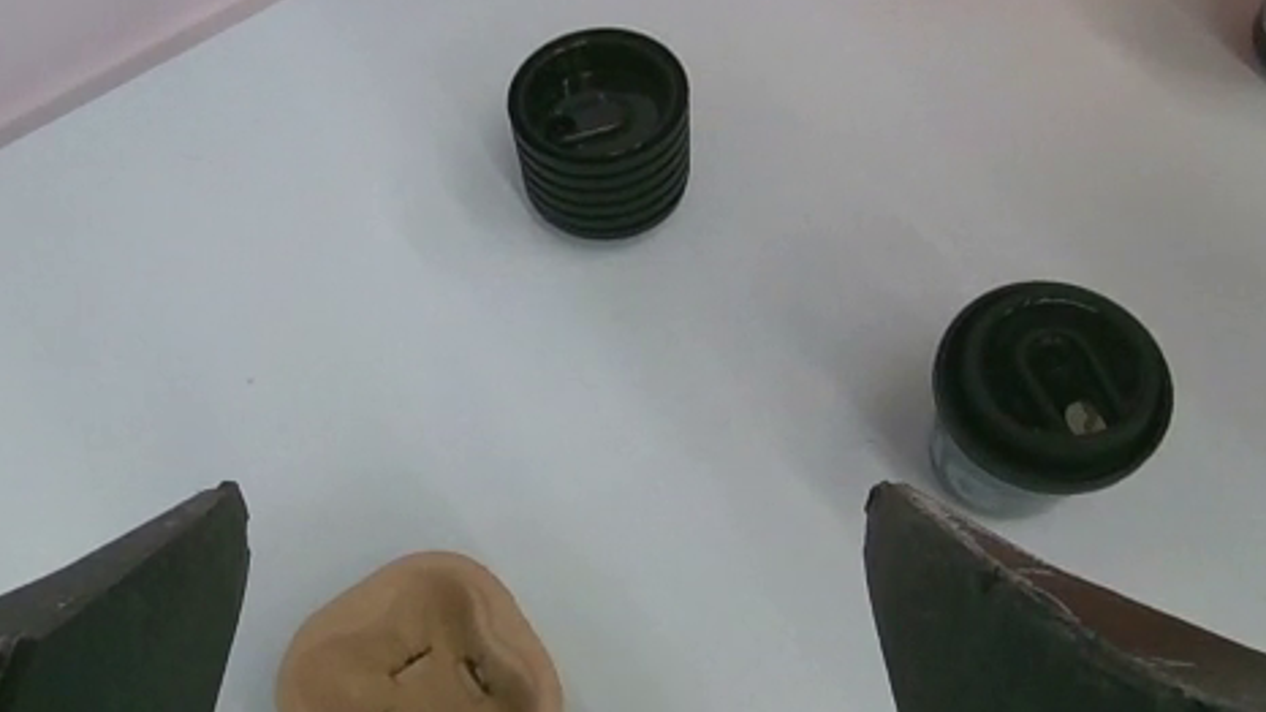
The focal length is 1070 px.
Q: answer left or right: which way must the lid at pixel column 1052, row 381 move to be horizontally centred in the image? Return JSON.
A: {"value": "left"}
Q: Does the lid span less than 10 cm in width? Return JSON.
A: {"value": true}
